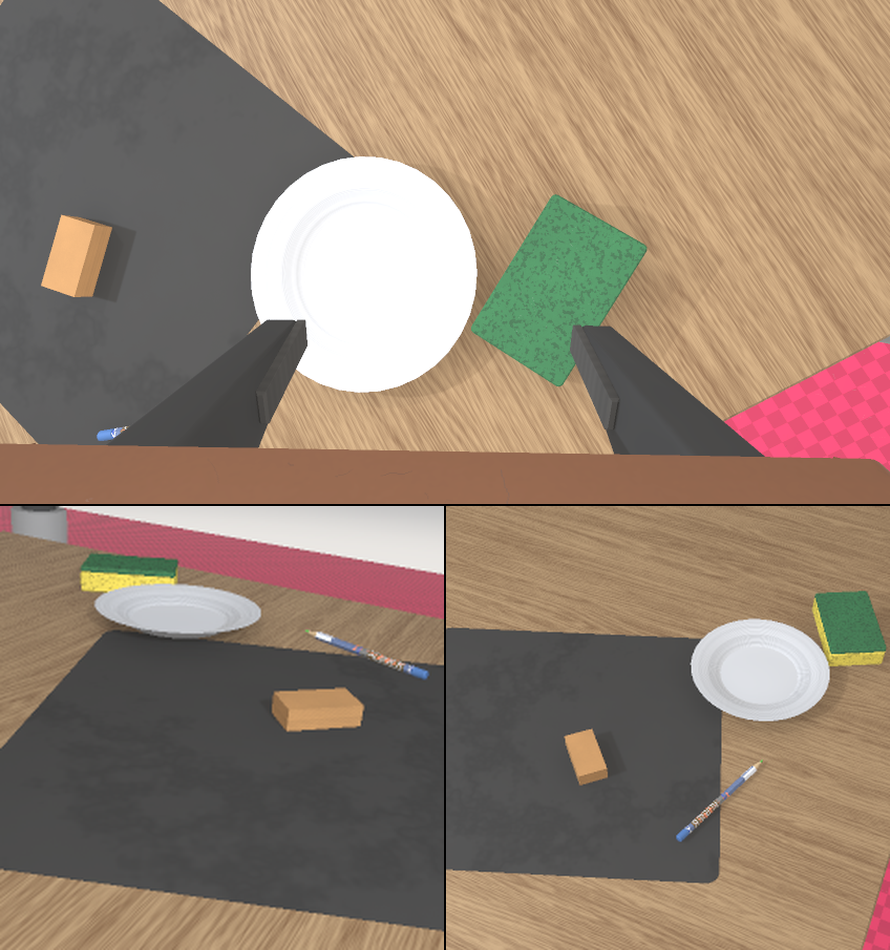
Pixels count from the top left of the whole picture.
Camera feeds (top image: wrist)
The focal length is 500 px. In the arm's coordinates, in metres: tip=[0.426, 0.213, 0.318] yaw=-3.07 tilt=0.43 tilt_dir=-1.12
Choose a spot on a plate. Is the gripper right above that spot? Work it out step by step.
Plate: pixel (366, 272)
Going straight down, the gripper lands at: (496, 297)
Error right in the image ≈ -0.097 m
Error up in the image ≈ 0.015 m
Image right, in the arm's axes = (cos(yaw), sin(yaw)) = (cos(-3.07), sin(-3.07)) = (-0.997, -0.072)
Image up, in the arm's axes = (-sin(yaw), cos(yaw)) = (0.072, -0.997)
Move = error right × image right + error up × image up = -0.097 × (-0.997, -0.072) + 0.015 × (0.072, -0.997) = (0.098, -0.008) m
Goal = tip + move = (0.426, 0.213) + (0.098, -0.008) = (0.524, 0.205) m
Length of the move = √(0.098² + (-0.008)²) = 0.098 m
Lined up (within 0.02 m)? 0.098 ≥ 0.02, so no
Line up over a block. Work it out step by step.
Block: pixel (76, 256)
Going straight down, the gripper lands at: (496, 297)
Error right in the image ≈ -0.332 m
Error up in the image ≈ 0.022 m
Image right, in the arm's axes = (cos(yaw), sin(yaw)) = (cos(-3.07), sin(-3.07)) = (-0.997, -0.072)
Image up, in the arm's axes = (-sin(yaw), cos(yaw)) = (0.072, -0.997)
Move = error right × image right + error up × image up = -0.332 × (-0.997, -0.072) + 0.022 × (0.072, -0.997) = (0.333, 0.002) m
Goal = tip + move = (0.426, 0.213) + (0.333, 0.002) = (0.759, 0.215) m
Length of the move = √(0.333² + 0.002²) = 0.333 m
Lined up before moving (within 0.02 m)? 0.333 ≥ 0.02, so no
